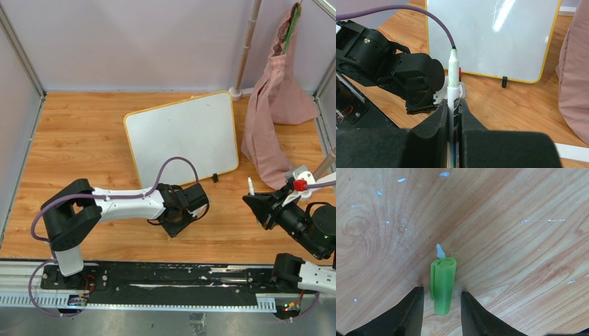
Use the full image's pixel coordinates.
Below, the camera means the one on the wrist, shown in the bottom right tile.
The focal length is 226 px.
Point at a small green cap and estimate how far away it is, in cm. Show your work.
Location: (443, 285)
Endpoints: (430, 285), (453, 286)
Size in the image = √((453 − 430)² + (286 − 285)²) = 23 px
Actual size ≈ 1.4 cm
Depth = focal length × actual size ÷ size in the image = 226 × 1.4 ÷ 23 = 13.8 cm
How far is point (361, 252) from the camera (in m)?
0.14
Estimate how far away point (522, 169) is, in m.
0.10
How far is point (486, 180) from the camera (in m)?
0.10
